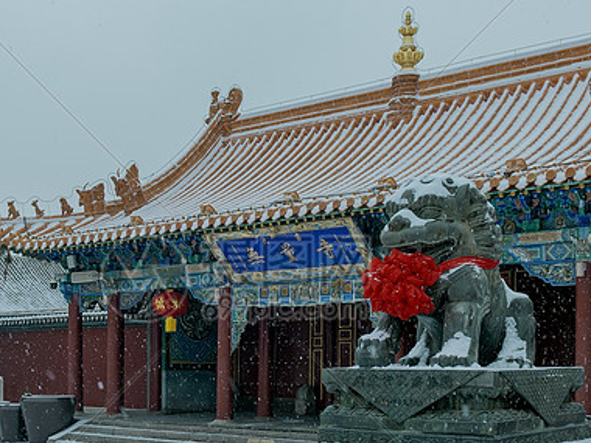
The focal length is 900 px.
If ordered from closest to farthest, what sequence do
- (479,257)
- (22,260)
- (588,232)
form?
(479,257), (588,232), (22,260)

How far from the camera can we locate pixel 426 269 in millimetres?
5117

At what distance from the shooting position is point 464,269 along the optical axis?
17.0ft

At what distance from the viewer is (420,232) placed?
5207 millimetres

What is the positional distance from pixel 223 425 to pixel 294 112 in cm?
531

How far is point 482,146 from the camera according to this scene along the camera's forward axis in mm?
11306

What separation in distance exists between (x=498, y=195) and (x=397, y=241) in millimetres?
4596

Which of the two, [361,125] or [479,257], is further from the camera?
[361,125]

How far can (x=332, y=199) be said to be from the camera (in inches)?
410

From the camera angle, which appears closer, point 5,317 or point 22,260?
point 5,317

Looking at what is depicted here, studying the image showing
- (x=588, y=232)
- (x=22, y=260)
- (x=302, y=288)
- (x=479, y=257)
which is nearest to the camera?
(x=479, y=257)

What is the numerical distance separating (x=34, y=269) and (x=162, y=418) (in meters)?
14.3

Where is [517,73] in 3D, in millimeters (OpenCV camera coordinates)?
(2999, -1995, 12656)

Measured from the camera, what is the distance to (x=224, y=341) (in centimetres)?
1196

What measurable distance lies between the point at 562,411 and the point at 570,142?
547 centimetres

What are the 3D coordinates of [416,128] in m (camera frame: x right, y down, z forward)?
(1.67, -1.29, 12.81)

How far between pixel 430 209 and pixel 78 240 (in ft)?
27.3

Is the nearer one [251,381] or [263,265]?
[263,265]

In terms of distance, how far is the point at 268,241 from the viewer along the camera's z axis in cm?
1153

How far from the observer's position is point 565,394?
18.2 feet

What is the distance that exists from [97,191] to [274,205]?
3.94 m

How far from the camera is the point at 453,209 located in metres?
5.29

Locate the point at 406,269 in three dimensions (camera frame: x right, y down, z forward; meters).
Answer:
(0.62, 0.27, 5.11)
